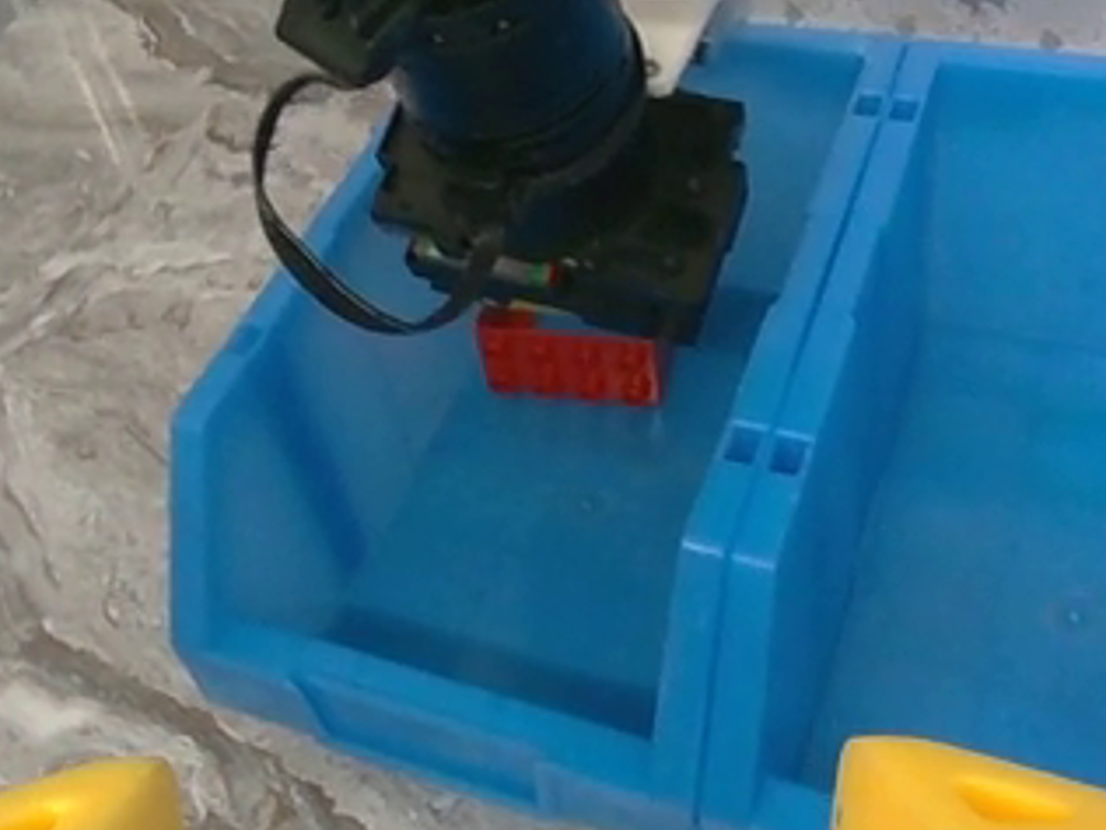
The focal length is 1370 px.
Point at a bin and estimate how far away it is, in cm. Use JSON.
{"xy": [757, 457], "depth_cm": 32.1}
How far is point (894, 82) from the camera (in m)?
0.414
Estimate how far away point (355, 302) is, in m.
0.390
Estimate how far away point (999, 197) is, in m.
0.437
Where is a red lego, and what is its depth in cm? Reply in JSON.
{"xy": [572, 358], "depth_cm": 47.4}
